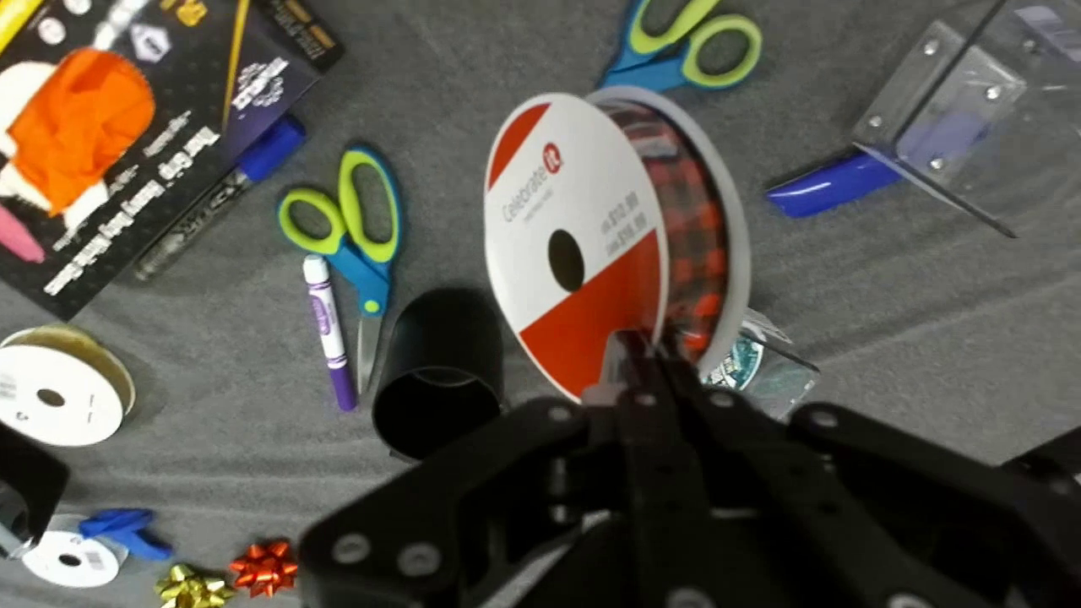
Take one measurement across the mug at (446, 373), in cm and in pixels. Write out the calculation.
Physical span ≈ 7.9 cm
Edge pixels: (381, 373), (502, 373)
Apparent span = 502 - 381 = 121 px
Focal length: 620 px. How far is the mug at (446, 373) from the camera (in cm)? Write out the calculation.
Depth = focal length * physical span / apparent span = 620 * 7.9 / 121 = 40.5 cm
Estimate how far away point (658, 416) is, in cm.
12.0
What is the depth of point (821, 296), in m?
0.484
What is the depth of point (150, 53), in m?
0.310
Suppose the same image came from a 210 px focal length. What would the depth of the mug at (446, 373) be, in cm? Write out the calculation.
Depth = focal length * physical span / apparent span = 210 * 7.9 / 121 = 13.7 cm
